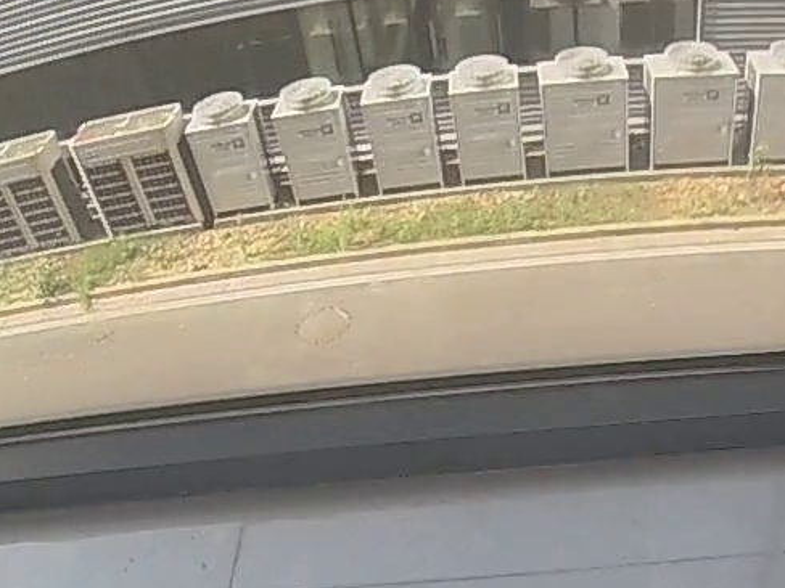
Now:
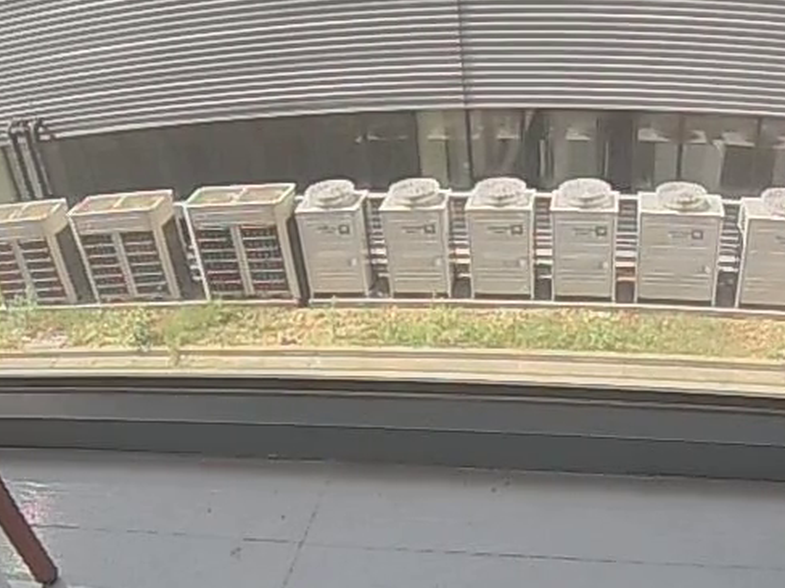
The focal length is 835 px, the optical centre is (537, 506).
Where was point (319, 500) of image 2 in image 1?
[239, 540]
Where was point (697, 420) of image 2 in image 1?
[630, 394]
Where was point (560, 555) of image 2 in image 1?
[503, 570]
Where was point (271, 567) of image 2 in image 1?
out of view
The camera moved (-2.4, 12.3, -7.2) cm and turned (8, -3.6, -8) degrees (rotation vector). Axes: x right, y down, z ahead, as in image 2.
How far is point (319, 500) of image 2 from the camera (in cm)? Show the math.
Match in image 1: (239, 540)
Lens distortion: too large to triangulate
Estimated depth ≈ 94.3 cm
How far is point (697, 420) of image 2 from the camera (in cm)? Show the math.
Match in image 1: (630, 394)
Lens distortion: small
Corrected for the turn = (630, 394) rotated by (-8, 3.6, 8) degrees = (689, 528)
Parallax in y = 528 − 420 = 108 px
Pixels from centre = 528 − 506 = 22 px
Depth = (focal length × move down − pixels from centre × move ahead) ÷ parallax = (835 × 12.3 − 22 × (-7.2)) ÷ 108 = (10270.5 − (-158.4)) ÷ 108 = 10428.9 ÷ 108 = 96.6 cm
